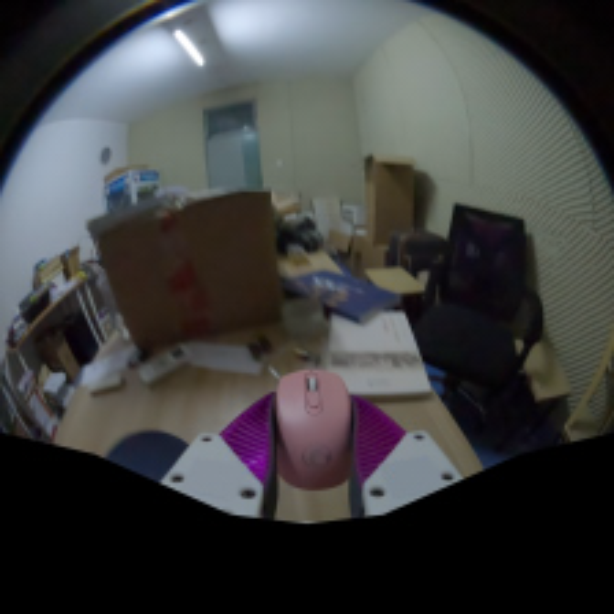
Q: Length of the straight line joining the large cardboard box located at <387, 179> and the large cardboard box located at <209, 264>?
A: 1804 millimeters.
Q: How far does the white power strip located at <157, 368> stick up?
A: 18 millimeters.
